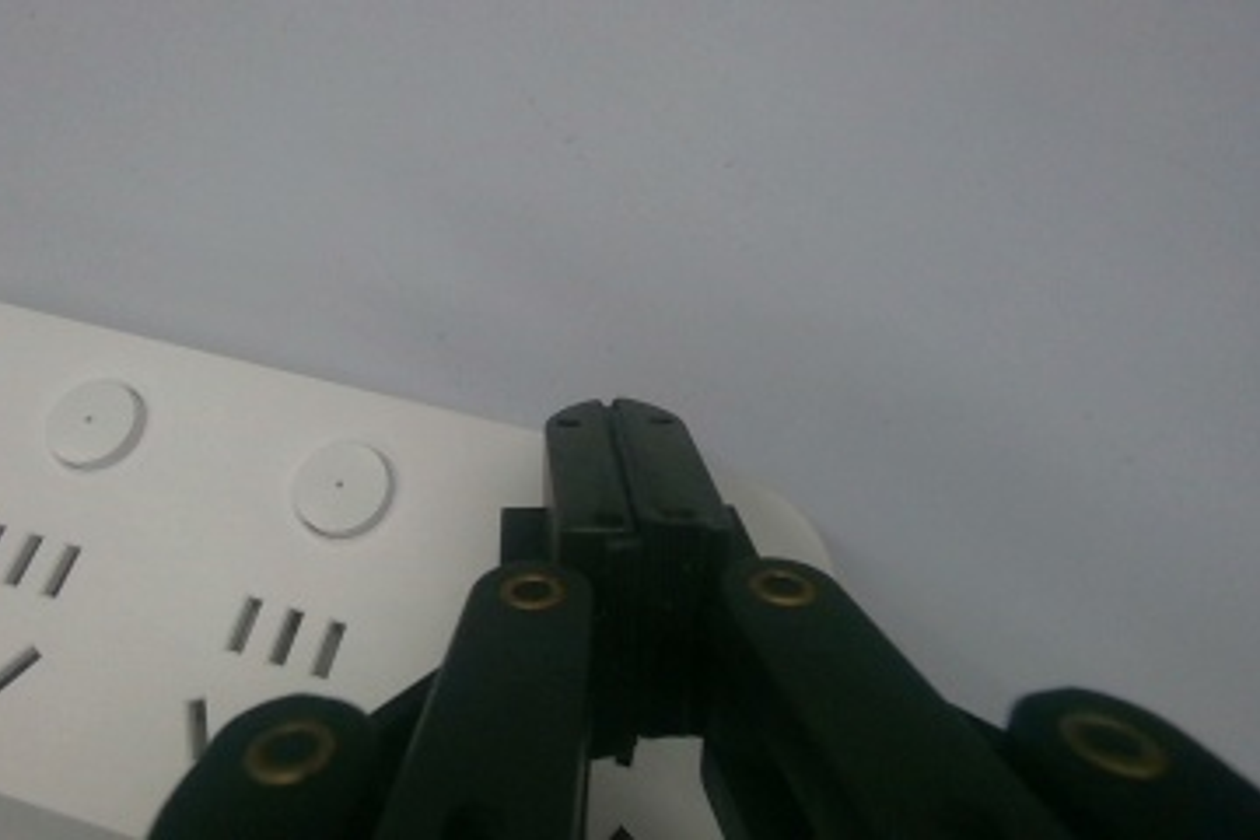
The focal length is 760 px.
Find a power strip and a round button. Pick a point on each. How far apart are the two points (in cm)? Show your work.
Power strip: at (131, 533), depth ≈ 11.0 cm
Round button: at (341, 488), depth ≈ 11.1 cm
Offset across the image ≈ 3.1 cm
Depth offset = 11.1 - 11.0 = 0.1 cm
Distance = sqrt(offset across the image^2 + depth offset^2) = sqrt(3.1^2 + 0.1^2) = 3.1 cm
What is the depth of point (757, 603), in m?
0.07
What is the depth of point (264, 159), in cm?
18.0
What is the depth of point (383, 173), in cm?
17.7
